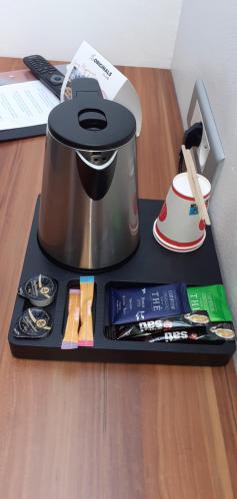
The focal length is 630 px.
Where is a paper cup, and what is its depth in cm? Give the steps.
Location: (182, 217)
Edges: (174, 250), (187, 174)
Size in pixels = sqrt((187 - 174)^2 + (250 - 174)^2) = 77 px
True size ≈ 9.1 cm
Depth = focal length * true size / size in pixels = 630 * 9.1 / 77 = 74.5 cm
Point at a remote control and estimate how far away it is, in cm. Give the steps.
Location: (45, 73)
Edges: (27, 56), (60, 88)
Size in pixels = sqrt((60 - 27)^2 + (88 - 56)^2) = 46 px
True size ≈ 7.7 cm
Depth = focal length * true size / size in pixels = 630 * 7.7 / 46 = 105.5 cm
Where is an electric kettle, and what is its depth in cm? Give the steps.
Location: (90, 182)
Edges: (88, 267), (90, 78)
Size in pixels = sqrt((90 - 88)^2 + (267 - 78)^2) = 189 px
True size ≈ 20.0 cm
Depth = focal length * true size / size in pixels = 630 * 20.0 / 189 = 66.7 cm
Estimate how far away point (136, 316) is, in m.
0.69
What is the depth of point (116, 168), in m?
0.65
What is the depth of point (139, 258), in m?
0.75
